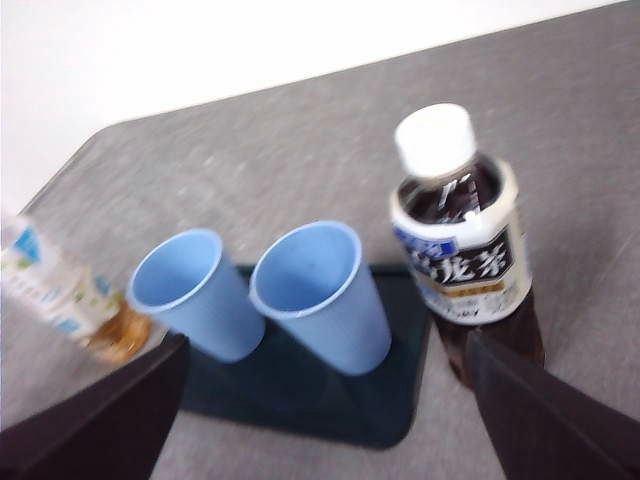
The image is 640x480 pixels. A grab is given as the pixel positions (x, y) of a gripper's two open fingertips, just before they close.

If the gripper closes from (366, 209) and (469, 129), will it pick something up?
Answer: Yes

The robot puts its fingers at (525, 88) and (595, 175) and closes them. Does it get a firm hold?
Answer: No

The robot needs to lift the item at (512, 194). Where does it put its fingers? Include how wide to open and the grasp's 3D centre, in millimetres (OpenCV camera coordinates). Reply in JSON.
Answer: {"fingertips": [[371, 197], [530, 151]], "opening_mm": 74, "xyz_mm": [56, -29, 212]}

